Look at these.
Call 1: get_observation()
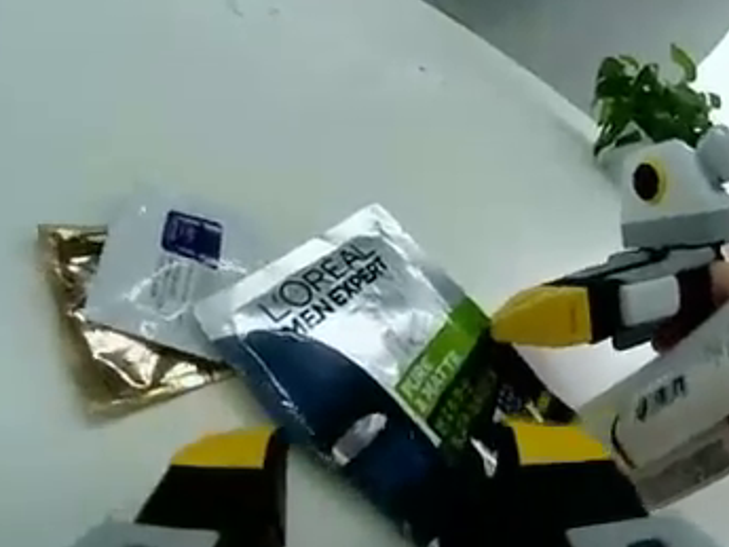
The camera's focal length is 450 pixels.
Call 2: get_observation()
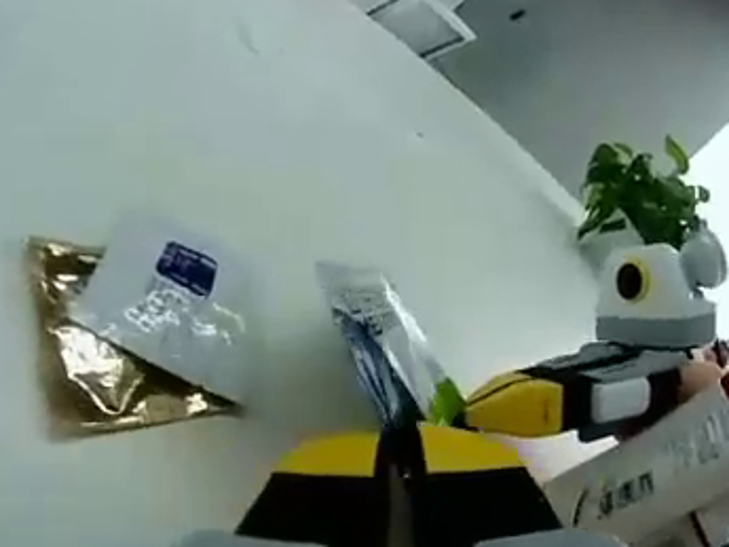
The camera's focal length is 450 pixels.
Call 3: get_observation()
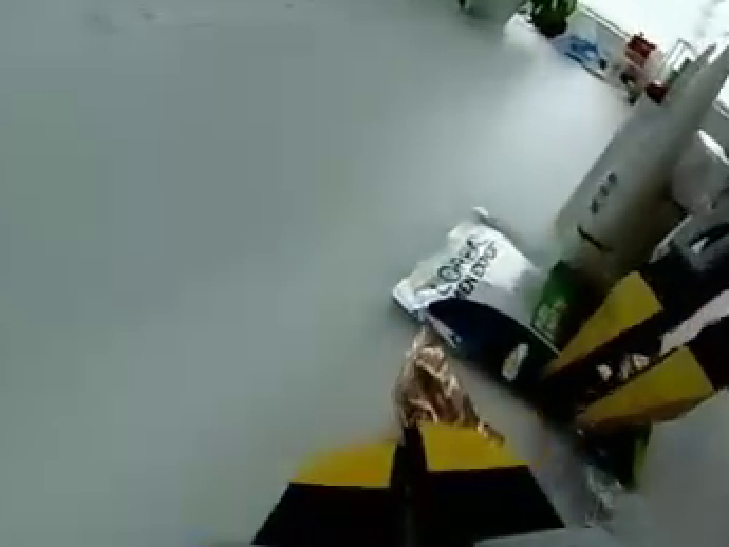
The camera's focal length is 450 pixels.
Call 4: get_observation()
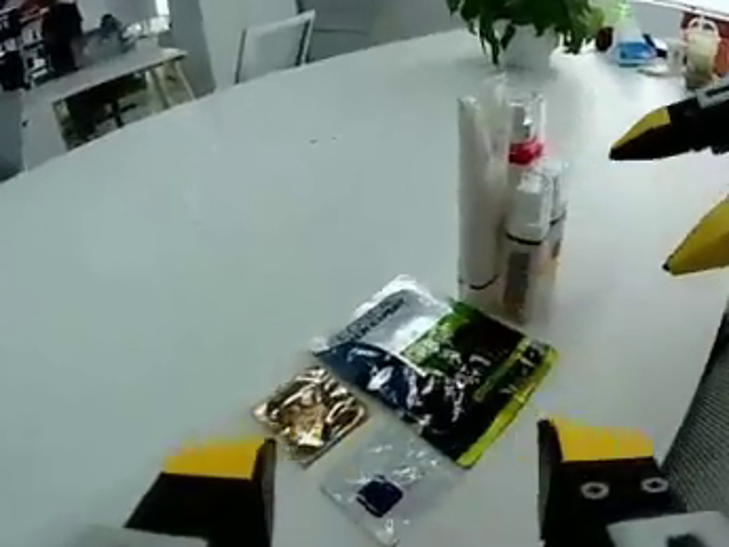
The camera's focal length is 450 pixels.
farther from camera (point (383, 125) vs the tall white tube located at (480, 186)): point (383, 125)
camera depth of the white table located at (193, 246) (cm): 49.0
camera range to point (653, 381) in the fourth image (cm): 27.5
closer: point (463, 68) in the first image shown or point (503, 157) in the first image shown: point (503, 157) in the first image shown
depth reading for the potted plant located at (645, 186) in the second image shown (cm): 79.1
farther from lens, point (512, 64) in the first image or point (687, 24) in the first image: point (687, 24) in the first image
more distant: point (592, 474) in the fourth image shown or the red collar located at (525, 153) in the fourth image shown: red collar located at (525, 153) in the fourth image shown
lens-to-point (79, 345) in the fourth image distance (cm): 37.3
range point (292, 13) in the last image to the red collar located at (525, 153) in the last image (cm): 308.1
